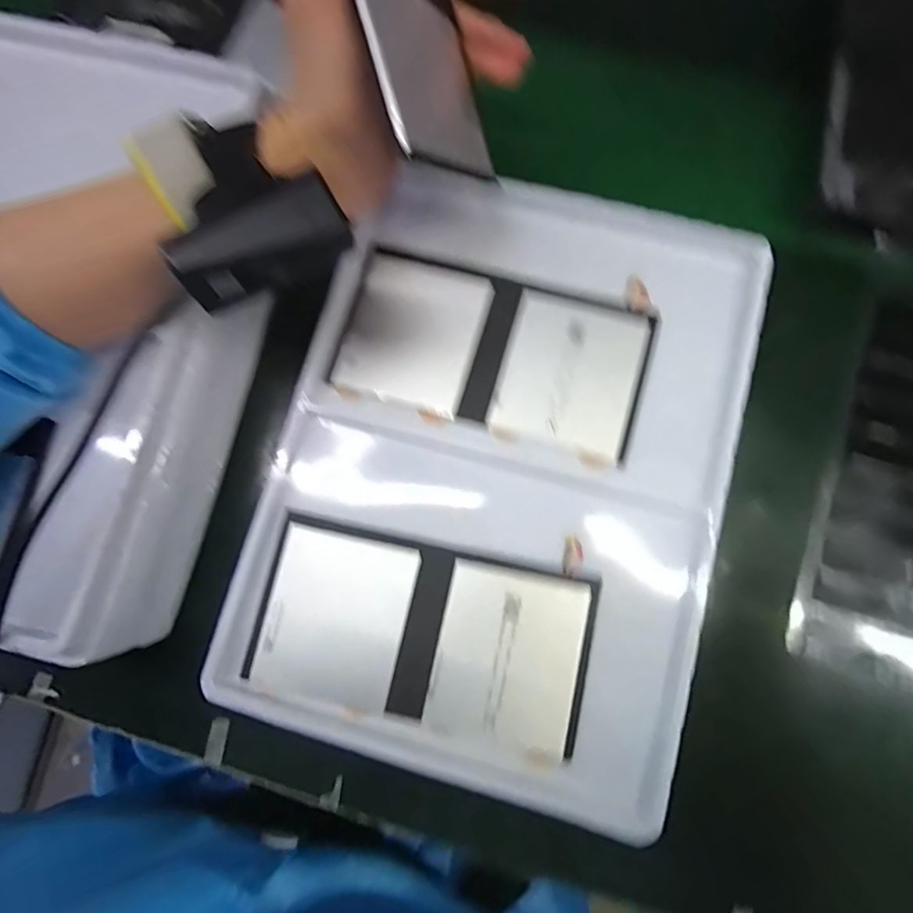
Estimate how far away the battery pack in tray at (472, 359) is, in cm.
30.1
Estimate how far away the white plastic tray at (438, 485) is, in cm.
29.8
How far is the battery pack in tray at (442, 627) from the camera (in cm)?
27.9
